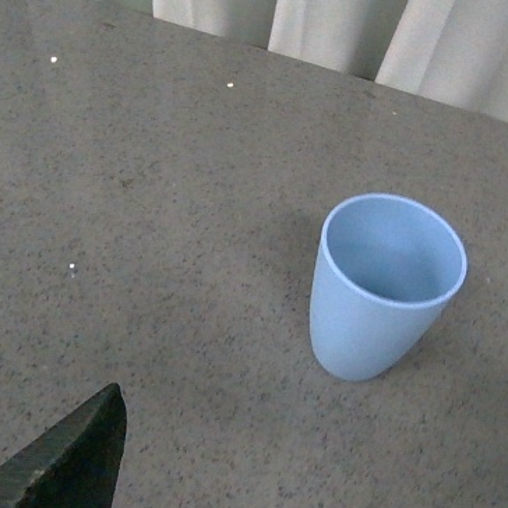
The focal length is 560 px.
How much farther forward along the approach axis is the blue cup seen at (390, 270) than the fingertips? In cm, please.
Around 23 centimetres.
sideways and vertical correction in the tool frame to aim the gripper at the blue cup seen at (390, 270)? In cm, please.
Right: 5 centimetres, then down: 10 centimetres.
